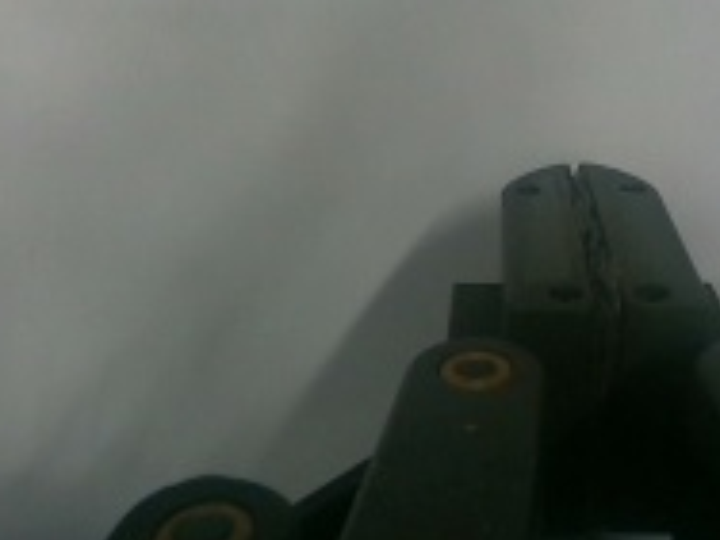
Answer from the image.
Tell which is farther away: the point at [13, 143] or the point at [465, 438].
Answer: The point at [13, 143]
Along the viewing direction, how far away is the point at [572, 346]?
Answer: 79 millimetres
What depth would a depth sensor at the camera report for the point at [224, 289]?
Answer: 116 millimetres
